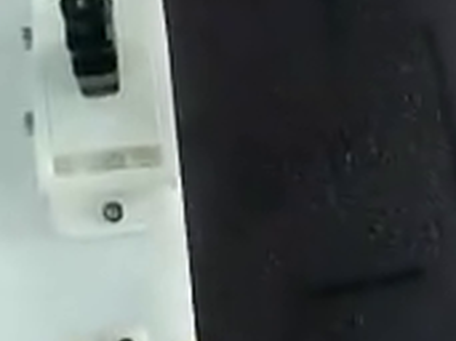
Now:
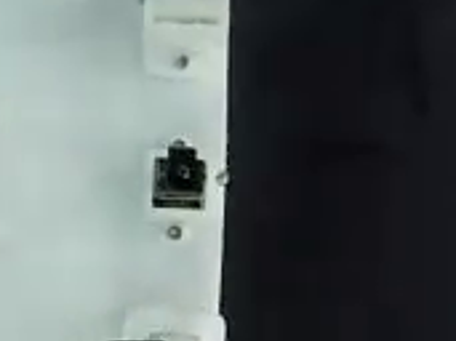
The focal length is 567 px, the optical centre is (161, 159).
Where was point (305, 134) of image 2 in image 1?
[307, 279]
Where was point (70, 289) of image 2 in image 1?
out of view
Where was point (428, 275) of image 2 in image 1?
out of view
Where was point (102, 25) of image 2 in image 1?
out of view
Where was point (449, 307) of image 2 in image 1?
out of view
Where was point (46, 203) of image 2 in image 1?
out of view
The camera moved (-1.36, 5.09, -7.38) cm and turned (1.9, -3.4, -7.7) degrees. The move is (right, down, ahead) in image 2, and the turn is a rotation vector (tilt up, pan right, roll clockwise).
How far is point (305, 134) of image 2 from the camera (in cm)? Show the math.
In image 1: (307, 279)
Lens distortion: too large to triangulate
Estimated depth: about 21.2 cm
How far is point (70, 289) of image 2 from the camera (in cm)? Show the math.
In image 1: out of view, so can't triangulate
Estimated depth: about 19.1 cm
